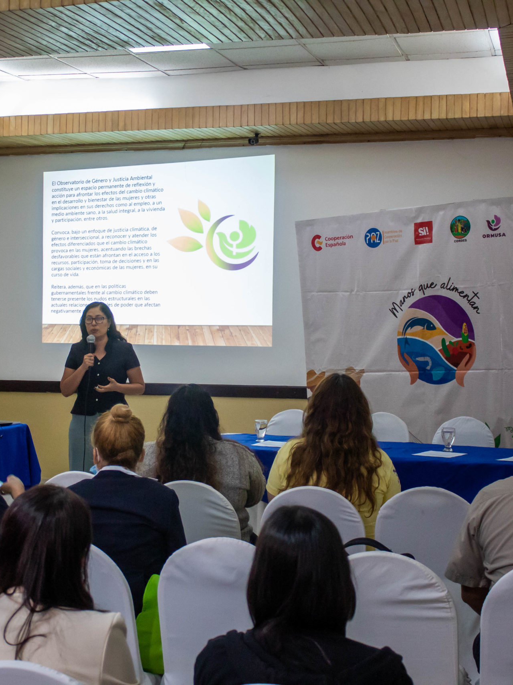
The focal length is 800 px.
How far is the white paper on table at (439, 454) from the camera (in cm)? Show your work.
Edges: (413, 453), (464, 455)
Real size ≈ 25.7 cm
Size in the image = √((464 − 413)² + (455 − 453)²) = 51 px
Distance from the camera = focal length × real size / size in the image = 800 × 25.7 / 51 = 403.1 cm
